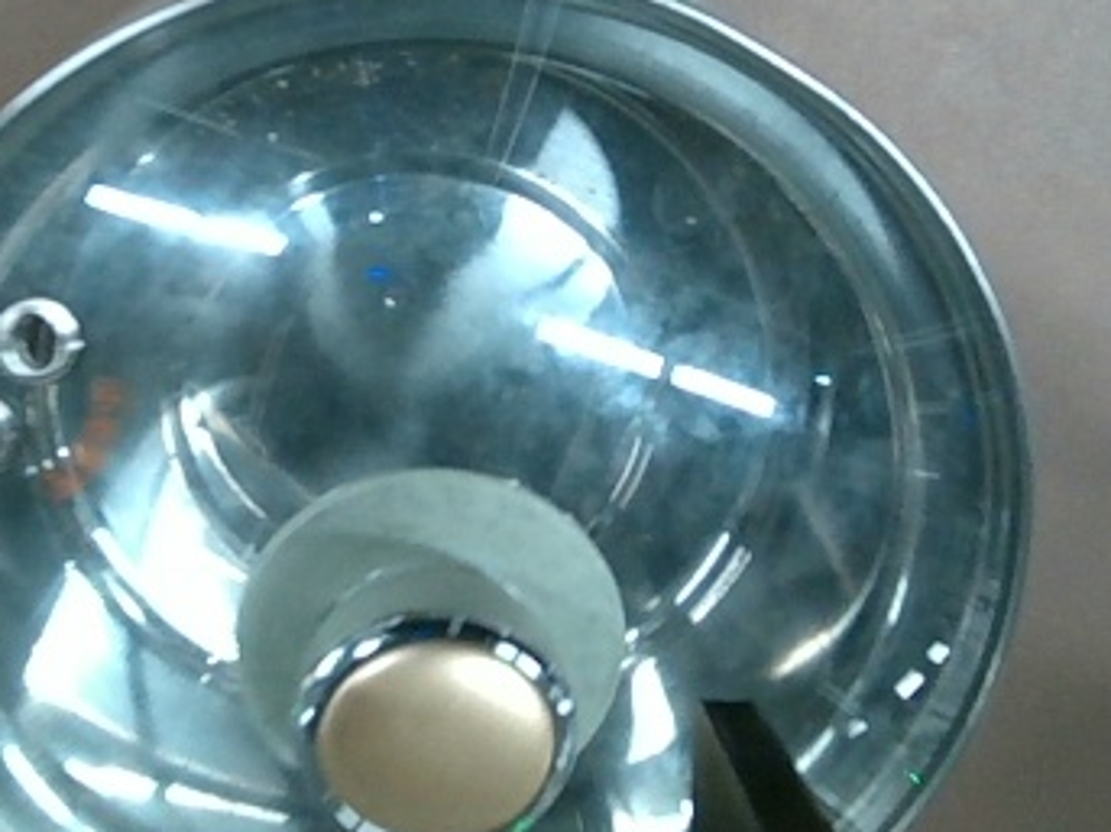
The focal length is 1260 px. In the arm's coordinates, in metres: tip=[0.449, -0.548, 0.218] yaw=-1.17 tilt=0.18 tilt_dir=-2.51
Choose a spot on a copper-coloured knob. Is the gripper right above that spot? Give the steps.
Copper-coloured knob: at (429, 730)
Where the gripper would land: (329, 641)
Gap right in the picture ≈ 0.014 m
Gap up in the picture ≈ -0.013 m
Picture right, in the arm's axes = (cos(yaw), sin(yaw)) = (cos(-1.17), sin(-1.17)) = (0.390, -0.921)
Picture up, in the arm's axes = (-sin(yaw), cos(yaw)) = (0.921, 0.390)
Move = gap right · picture right + gap up · picture up = 0.014 · (0.390, -0.921) + (-0.013) · (0.921, 0.390) = (-0.007, -0.018) m
Goal = tip + move = (0.449, -0.548) + (-0.007, -0.018) = (0.442, -0.566) m
Length of the move = √((-0.007)² + (-0.018)²) = 0.019 m
Lined up (within 0.02 m)? 0.019 < 0.02, so yes
